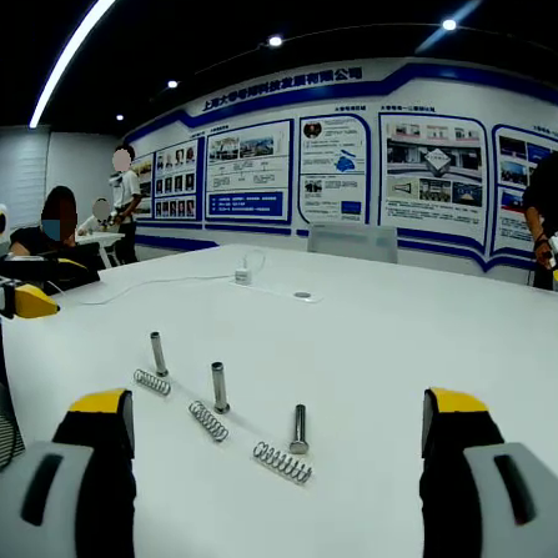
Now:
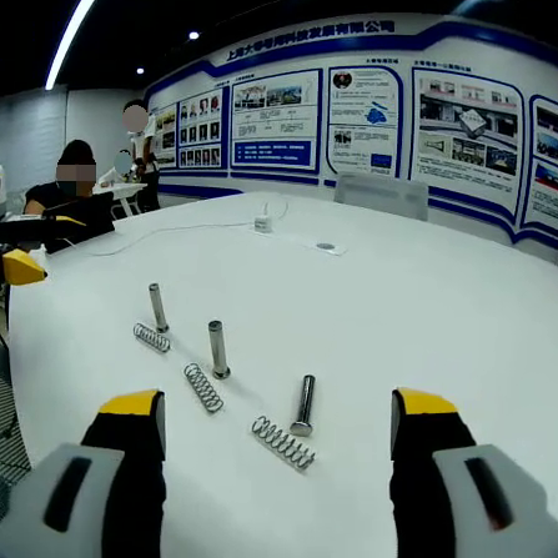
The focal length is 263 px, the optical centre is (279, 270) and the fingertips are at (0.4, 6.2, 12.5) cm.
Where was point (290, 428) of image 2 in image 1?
[288, 448]
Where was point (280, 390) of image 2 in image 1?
[275, 420]
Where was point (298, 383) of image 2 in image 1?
[291, 412]
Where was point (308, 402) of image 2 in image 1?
[302, 425]
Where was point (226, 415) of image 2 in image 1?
[231, 442]
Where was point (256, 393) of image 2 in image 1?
[254, 424]
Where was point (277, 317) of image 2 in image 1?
[266, 360]
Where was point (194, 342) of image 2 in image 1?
[192, 385]
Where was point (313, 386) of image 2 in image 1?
[305, 413]
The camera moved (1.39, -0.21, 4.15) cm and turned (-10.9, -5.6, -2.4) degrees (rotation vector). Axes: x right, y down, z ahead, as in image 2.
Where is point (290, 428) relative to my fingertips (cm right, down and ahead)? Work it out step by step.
In image 1: (288, 448)
Lens distortion: too large to triangulate
Estimated depth: about 17.2 cm
Right of the camera: about 0.8 cm
Down from the camera: about 11.9 cm
Offset = (right, down, depth) - fingertips = (0.8, 11.9, 17.2) - (0.4, 6.2, 12.5) = (0.4, 5.7, 4.7) cm
Is that point where the fingertips would close? no
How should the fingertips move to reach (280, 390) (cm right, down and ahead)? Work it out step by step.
In image 1: (275, 420)
Lens distortion: too large to triangulate
Estimated depth: about 21.4 cm
Right of the camera: about 0.1 cm
Down from the camera: about 10.5 cm
Offset = (right, down, depth) - fingertips = (0.1, 10.5, 21.4) - (0.4, 6.2, 12.5) = (-0.3, 4.3, 8.9) cm
Is that point where the fingertips would close? no
